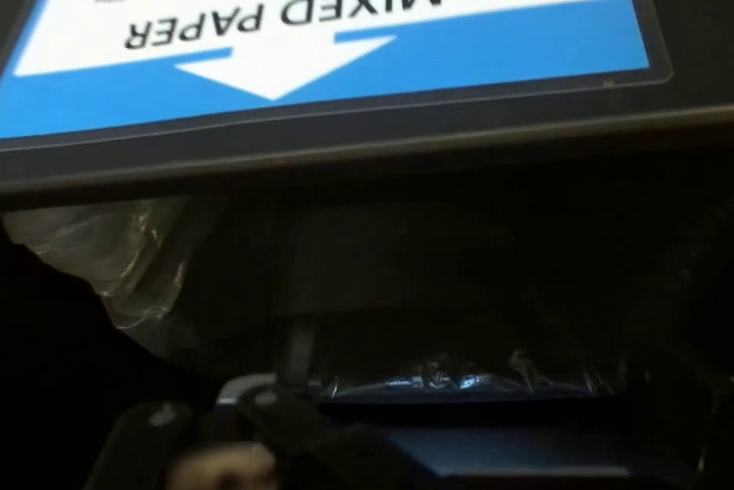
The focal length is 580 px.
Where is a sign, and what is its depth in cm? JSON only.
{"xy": [149, 48], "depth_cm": 26.2}
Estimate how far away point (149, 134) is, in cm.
23.7
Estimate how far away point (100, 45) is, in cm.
27.0
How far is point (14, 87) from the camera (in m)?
0.267
